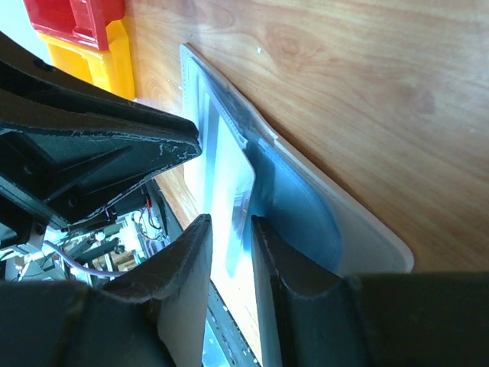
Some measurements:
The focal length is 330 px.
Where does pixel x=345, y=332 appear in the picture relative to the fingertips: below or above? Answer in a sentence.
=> In the picture, pixel x=345, y=332 is below the fingertips.
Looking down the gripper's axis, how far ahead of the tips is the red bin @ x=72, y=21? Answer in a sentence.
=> To be level with the red bin, the gripper must still advance 0.220 m.
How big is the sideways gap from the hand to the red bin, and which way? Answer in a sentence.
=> The lateral offset of the red bin from the gripper fingertips is 0.143 m left.
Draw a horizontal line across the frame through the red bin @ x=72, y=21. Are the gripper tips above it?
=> No.
